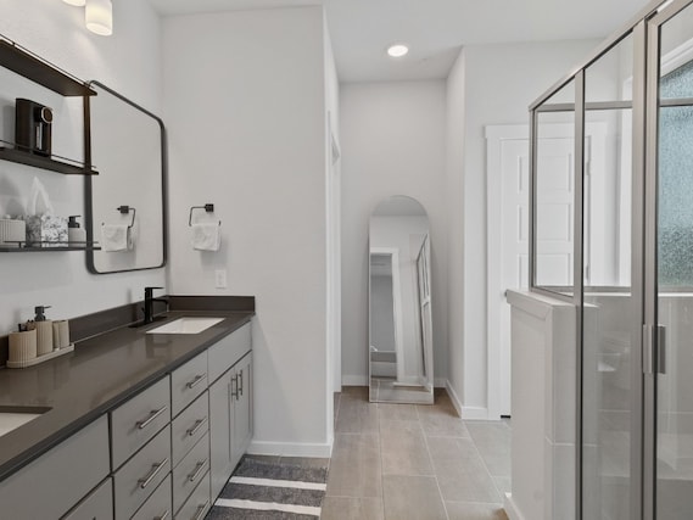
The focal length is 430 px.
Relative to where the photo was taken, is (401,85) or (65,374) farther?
(401,85)

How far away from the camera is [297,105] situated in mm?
2663

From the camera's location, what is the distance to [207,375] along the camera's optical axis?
1967mm

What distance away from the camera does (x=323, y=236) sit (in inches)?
105

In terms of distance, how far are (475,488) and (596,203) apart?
1.68 metres

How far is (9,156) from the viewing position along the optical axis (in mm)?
1472

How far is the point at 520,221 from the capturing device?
132 inches

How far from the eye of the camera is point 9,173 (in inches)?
61.4

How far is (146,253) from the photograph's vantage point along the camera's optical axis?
2505 millimetres

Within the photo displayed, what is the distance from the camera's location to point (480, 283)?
3.38m

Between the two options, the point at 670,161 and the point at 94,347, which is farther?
the point at 94,347

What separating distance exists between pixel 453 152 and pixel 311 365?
7.15ft

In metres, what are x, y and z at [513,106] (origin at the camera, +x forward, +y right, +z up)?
(3.32, 1.27, 1.17)

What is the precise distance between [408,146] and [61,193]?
2.95 metres

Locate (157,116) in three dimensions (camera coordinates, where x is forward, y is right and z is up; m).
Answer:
(2.65, -1.19, 0.90)

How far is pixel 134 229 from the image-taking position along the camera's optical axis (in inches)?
94.2

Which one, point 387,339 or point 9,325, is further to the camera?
point 387,339

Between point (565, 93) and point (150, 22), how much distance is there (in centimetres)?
237

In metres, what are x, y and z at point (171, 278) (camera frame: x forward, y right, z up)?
(2.76, -1.15, -0.12)

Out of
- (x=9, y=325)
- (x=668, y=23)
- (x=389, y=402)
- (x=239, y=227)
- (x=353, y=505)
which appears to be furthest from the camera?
(x=389, y=402)

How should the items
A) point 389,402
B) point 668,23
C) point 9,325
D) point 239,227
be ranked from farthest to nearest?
point 389,402
point 239,227
point 9,325
point 668,23

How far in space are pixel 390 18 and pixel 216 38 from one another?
1171 millimetres

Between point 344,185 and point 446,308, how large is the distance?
4.92ft
